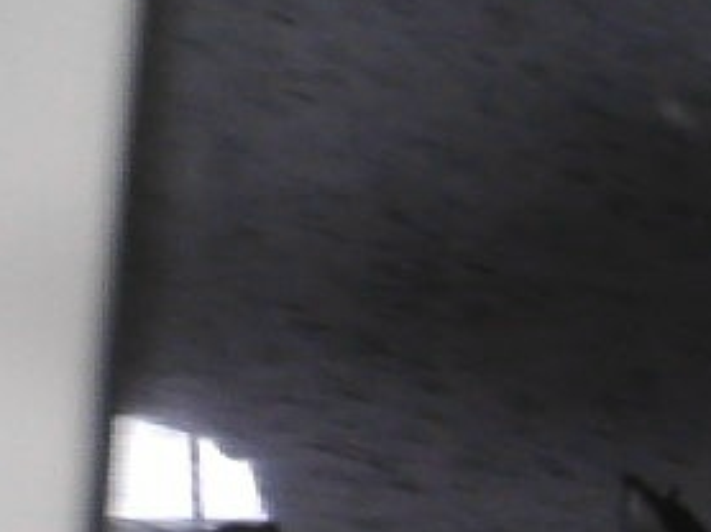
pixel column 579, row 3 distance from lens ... 210 millimeters
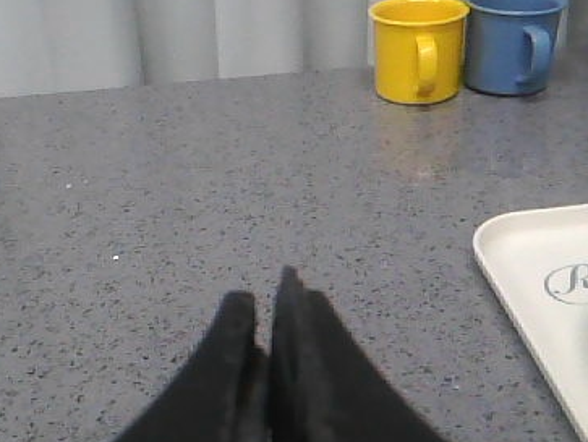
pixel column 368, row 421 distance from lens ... 82 millimeters
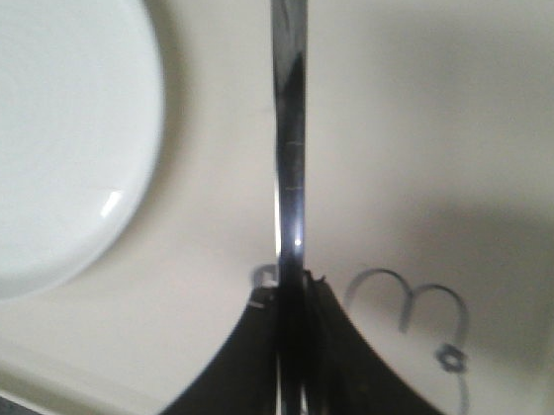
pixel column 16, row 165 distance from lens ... 227 millimeters
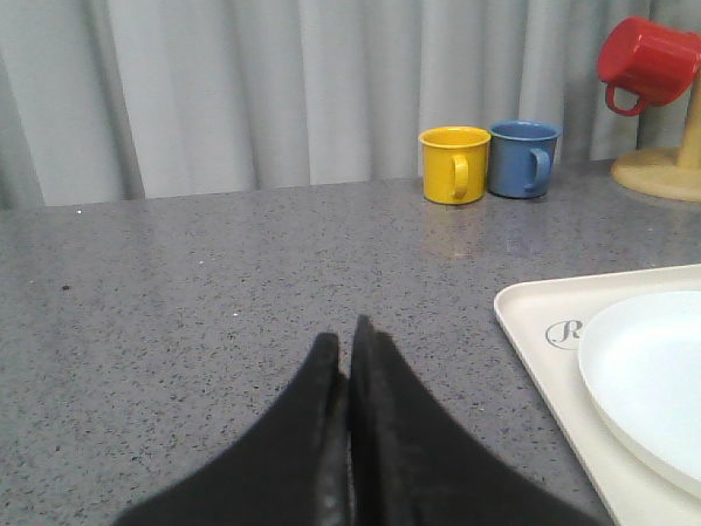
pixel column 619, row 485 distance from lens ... 291 millimeters
